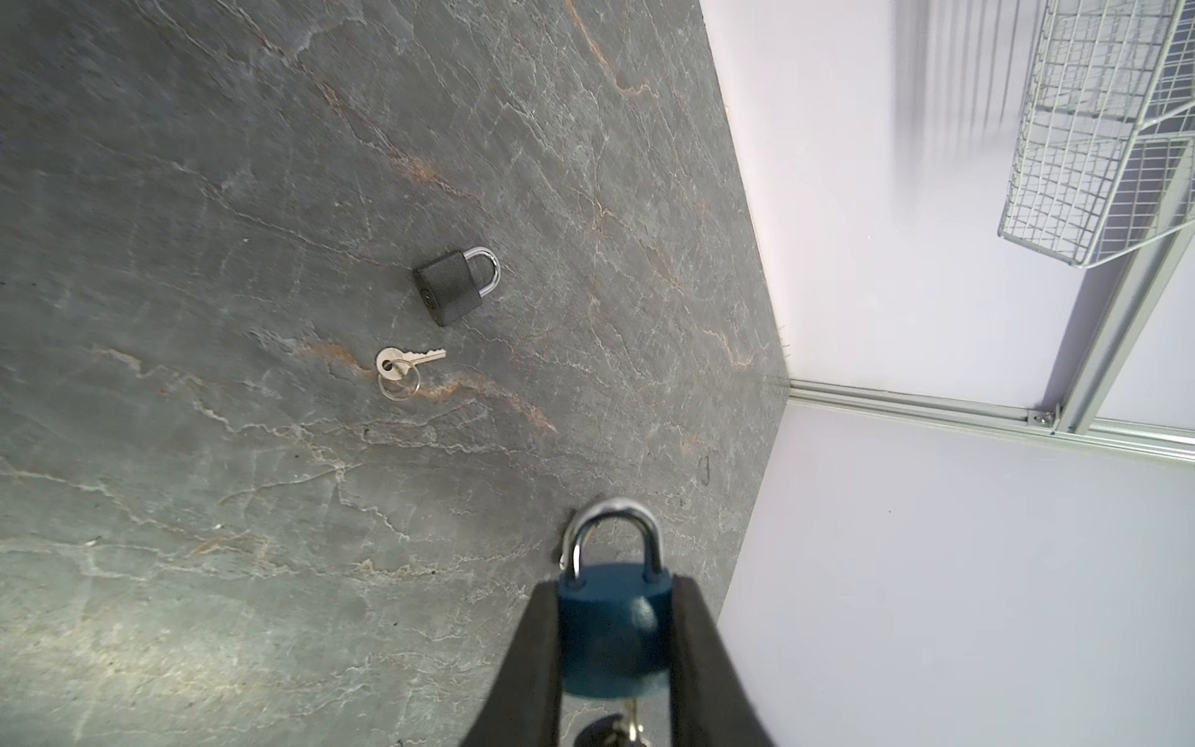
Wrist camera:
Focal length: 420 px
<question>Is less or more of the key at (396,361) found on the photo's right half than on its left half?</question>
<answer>Less.</answer>
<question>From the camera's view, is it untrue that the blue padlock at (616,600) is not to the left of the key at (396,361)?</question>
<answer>No.</answer>
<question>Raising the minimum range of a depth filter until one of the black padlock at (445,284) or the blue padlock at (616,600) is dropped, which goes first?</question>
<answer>The blue padlock.</answer>
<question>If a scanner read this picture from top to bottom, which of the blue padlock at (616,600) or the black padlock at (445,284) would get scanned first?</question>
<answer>The black padlock.</answer>
